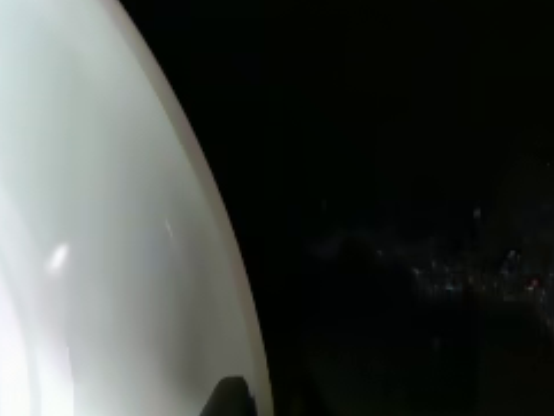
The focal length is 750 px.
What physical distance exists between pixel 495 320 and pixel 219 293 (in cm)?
4.4

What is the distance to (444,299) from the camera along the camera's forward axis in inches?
4.77

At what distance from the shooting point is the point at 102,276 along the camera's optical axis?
12.1cm

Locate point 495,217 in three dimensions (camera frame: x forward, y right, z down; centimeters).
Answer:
(11.9, 3.4, 0.1)

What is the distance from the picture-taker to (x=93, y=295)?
4.80 inches

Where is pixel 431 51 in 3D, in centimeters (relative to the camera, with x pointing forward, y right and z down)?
(11.6, 2.4, -2.4)

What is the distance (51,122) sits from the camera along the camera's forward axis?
0.12m

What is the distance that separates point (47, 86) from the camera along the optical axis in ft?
0.39

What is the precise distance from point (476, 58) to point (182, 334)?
0.06 meters

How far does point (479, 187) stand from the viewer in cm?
11.8

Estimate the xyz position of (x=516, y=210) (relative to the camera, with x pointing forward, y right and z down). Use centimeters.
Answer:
(11.8, 3.7, 0.0)

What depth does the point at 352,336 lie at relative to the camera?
12.4 centimetres

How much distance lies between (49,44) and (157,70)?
0.059ft

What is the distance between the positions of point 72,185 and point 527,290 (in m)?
0.07

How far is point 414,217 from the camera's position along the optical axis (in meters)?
0.12

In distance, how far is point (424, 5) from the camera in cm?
11.5

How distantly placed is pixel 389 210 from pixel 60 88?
56 millimetres

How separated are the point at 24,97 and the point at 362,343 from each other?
2.69 inches
